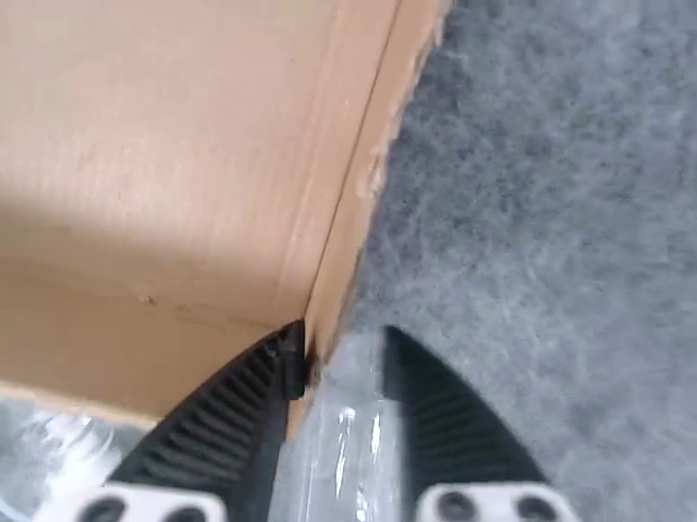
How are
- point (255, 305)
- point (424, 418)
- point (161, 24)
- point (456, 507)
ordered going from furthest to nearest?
point (255, 305) > point (161, 24) > point (424, 418) > point (456, 507)

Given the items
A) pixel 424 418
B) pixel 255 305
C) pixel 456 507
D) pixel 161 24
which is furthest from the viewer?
pixel 255 305

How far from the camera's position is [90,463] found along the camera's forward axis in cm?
17.6

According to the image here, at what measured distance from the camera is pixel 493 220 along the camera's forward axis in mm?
154

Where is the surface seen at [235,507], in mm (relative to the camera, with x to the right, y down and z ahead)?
(-20, 39, 79)

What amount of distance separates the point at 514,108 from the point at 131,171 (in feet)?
0.371

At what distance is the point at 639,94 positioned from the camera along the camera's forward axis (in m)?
0.144

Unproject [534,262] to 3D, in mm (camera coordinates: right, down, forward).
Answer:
(57, 0, 159)

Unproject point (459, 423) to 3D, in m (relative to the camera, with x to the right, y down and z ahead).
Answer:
(0.020, 0.032, 0.097)

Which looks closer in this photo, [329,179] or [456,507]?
[456,507]

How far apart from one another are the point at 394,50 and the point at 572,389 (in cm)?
12.9

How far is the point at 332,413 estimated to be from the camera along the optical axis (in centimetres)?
17.6

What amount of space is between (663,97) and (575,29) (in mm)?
34

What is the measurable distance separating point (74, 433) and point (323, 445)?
8.7 centimetres

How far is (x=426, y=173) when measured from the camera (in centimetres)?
14.9

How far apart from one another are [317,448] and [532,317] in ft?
0.296

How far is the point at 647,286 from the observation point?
0.534 ft

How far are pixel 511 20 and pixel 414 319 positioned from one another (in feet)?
0.307

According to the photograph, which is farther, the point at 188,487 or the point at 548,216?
the point at 548,216

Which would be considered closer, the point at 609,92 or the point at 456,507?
the point at 456,507

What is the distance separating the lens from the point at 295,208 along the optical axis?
0.150 m

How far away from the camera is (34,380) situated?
109mm

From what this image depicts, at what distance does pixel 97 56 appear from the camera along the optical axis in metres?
0.135
